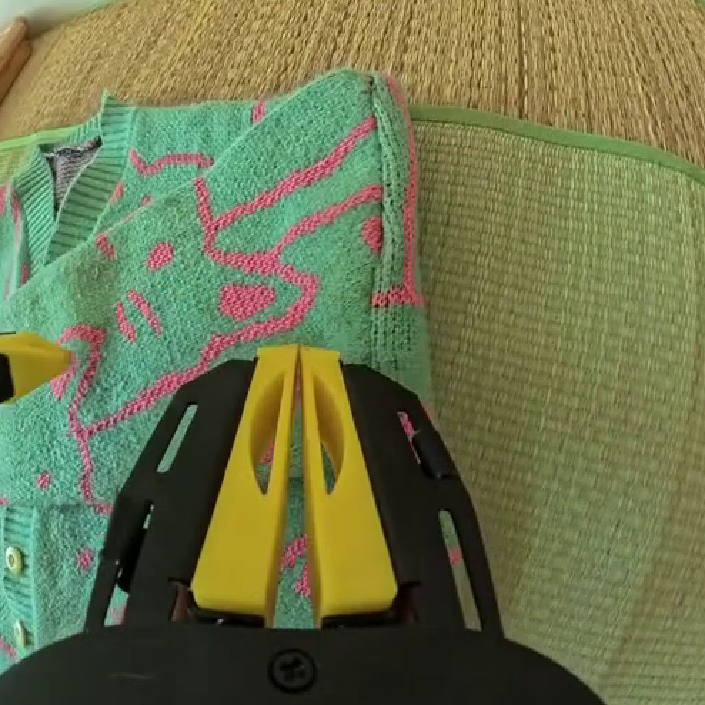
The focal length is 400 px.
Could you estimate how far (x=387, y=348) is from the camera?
207 millimetres

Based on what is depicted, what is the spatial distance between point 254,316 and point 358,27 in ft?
0.997

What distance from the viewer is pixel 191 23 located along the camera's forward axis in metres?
0.370

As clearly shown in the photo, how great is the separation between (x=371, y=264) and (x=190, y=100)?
11.81 inches

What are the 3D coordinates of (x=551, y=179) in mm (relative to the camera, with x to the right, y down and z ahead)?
(144, -122, 254)

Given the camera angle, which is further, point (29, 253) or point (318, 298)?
point (29, 253)

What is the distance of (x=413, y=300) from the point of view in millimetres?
216

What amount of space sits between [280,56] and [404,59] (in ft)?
0.404

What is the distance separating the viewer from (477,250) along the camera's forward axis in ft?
0.833

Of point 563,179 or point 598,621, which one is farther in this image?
point 563,179

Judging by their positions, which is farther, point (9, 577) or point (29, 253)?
point (29, 253)

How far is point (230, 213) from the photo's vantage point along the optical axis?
26.5 cm

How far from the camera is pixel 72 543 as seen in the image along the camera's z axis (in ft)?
0.786

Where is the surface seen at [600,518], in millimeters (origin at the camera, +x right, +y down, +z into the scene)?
(149, 95, 202)

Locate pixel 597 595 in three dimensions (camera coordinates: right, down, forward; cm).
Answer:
(15.2, 14.1, 19.0)

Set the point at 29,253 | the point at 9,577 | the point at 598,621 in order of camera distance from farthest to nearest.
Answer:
the point at 29,253 > the point at 9,577 > the point at 598,621

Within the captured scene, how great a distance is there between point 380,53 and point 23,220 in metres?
0.409

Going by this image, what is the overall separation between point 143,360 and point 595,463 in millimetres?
301

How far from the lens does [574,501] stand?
0.209 metres

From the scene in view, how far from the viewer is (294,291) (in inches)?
9.49

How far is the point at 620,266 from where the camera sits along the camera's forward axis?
0.229 meters

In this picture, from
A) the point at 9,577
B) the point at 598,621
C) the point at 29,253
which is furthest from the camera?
the point at 29,253

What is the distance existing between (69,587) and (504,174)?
1.489 ft
